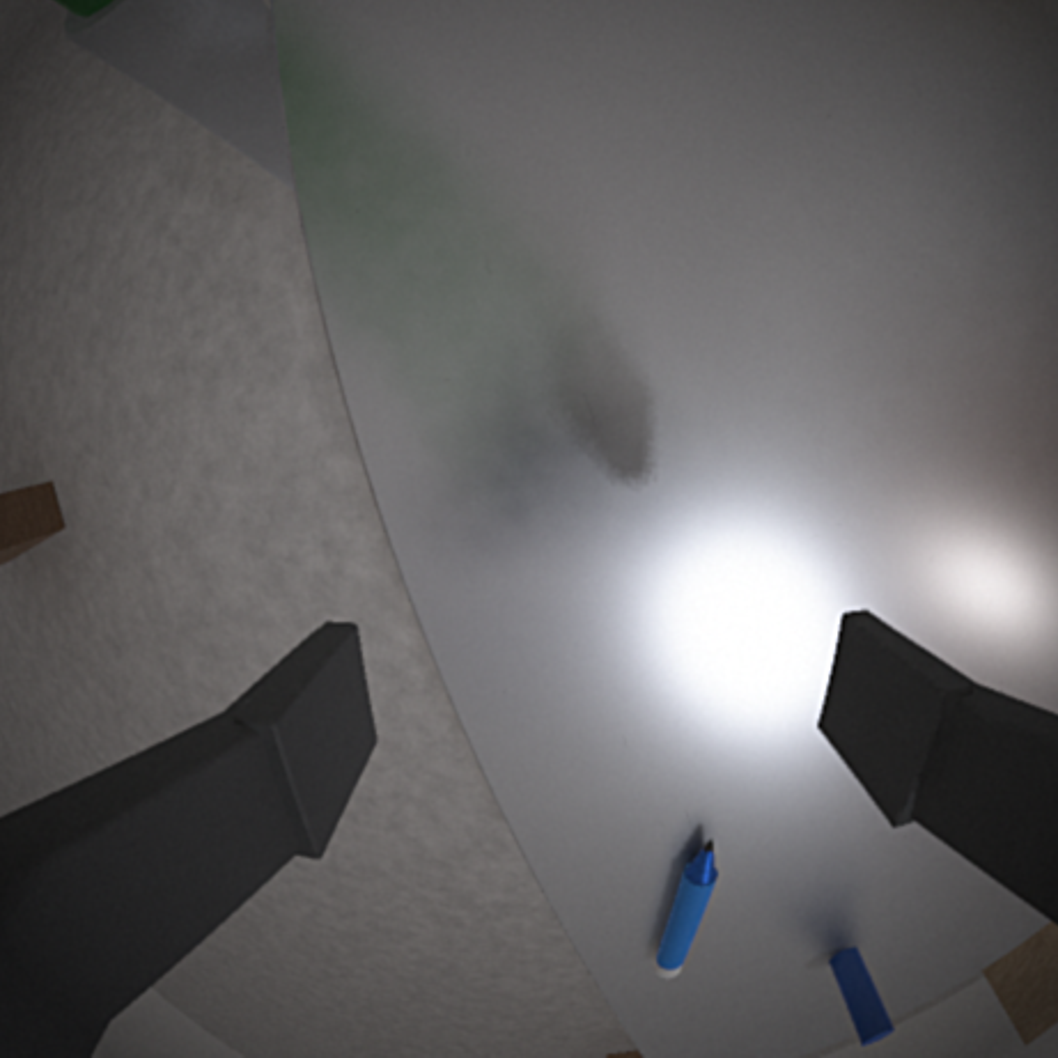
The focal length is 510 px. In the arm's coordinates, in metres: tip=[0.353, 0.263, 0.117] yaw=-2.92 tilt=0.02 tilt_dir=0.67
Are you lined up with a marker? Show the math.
Marker: at (687, 912)
Going straight down, the gripper lands at: (588, 567)
Gap right in the image ≈ 0.048 m
Gap up in the image ≈ -0.161 m
Image right, in the arm's axes = (cos(yaw), sin(yaw)) = (cos(-2.92), sin(-2.92)) = (-0.976, -0.220)
Image up, in the arm's axes = (-sin(yaw), cos(yaw)) = (0.220, -0.976)
Move = gap right × image right + gap up × image up = 0.048 × (-0.976, -0.220) + (-0.161) × (0.220, -0.976) = (-0.082, 0.147) m
New position = tip + move = (0.353, 0.263) + (-0.082, 0.147) = (0.271, 0.410) m
Distance to move = √((-0.082)² + 0.147²) = 0.168 m
Lined up (within 0.02 m)? 0.168 ≥ 0.02, so no
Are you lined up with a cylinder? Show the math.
Cylinder: at (857, 985)
Going straight down, the gripper lands at: (588, 567)
Gap right in the image ≈ 0.180 m
Gap up in the image ≈ -0.281 m
Image right, in the arm's axes = (cos(yaw), sin(yaw)) = (cos(-2.92), sin(-2.92)) = (-0.976, -0.220)
Image up, in the arm's axes = (-sin(yaw), cos(yaw)) = (0.220, -0.976)
Move = gap right × image right + gap up × image up = 0.180 × (-0.976, -0.220) + (-0.281) × (0.220, -0.976) = (-0.238, 0.235) m
New position = tip + move = (0.353, 0.263) + (-0.238, 0.235) = (0.115, 0.498) m
Distance to move = √((-0.238)² + 0.235²) = 0.334 m
Lined up (within 0.02 m)? 0.334 ≥ 0.02, so no
